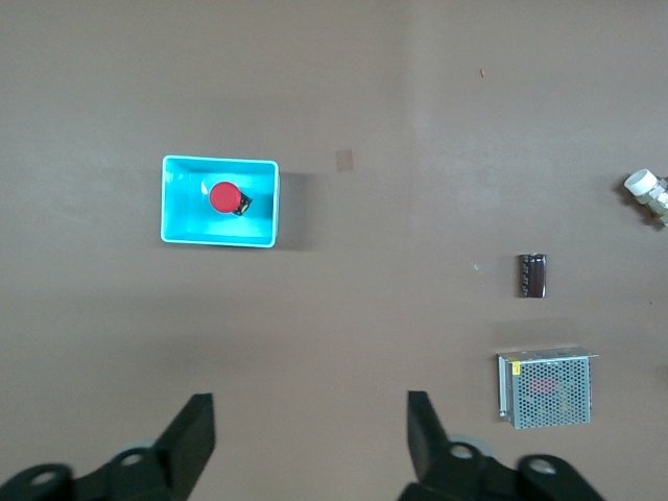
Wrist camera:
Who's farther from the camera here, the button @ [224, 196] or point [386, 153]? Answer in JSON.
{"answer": "point [386, 153]"}

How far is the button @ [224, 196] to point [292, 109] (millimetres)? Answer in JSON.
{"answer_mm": 169}

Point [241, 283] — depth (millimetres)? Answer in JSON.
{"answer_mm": 587}

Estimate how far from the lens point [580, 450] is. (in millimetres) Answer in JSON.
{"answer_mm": 613}

